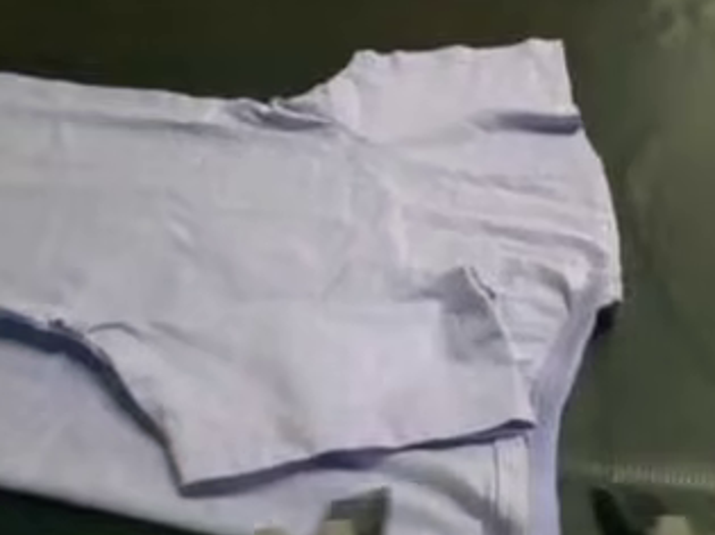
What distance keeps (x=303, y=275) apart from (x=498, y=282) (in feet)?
0.339

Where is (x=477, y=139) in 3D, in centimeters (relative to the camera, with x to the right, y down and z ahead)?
(7.8, -8.1, 47.9)

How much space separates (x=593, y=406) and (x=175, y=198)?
28.7cm

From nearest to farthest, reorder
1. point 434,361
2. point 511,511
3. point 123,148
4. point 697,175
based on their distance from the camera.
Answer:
point 511,511, point 434,361, point 697,175, point 123,148

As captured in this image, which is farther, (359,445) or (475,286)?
(475,286)

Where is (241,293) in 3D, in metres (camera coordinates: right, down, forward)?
(-0.058, 0.014, 0.399)

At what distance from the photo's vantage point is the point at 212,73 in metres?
0.635

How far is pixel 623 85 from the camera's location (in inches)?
20.32

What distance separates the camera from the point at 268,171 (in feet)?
1.583

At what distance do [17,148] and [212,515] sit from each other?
0.360 metres

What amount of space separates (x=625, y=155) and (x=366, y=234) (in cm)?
17.3

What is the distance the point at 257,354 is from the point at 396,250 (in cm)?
9.3

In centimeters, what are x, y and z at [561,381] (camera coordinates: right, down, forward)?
(9.0, 5.0, 31.8)

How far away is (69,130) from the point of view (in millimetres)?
566

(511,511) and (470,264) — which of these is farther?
(470,264)

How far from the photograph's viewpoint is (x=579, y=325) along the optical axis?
0.340 meters

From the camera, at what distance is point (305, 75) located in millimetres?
604

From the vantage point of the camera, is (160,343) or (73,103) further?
(73,103)

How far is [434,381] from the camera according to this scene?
0.324 meters

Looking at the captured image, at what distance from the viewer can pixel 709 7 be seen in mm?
581

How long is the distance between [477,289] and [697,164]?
7.18 inches

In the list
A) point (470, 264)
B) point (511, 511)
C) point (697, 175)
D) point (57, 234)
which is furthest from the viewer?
point (57, 234)

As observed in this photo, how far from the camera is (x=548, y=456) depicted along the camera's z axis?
293 mm
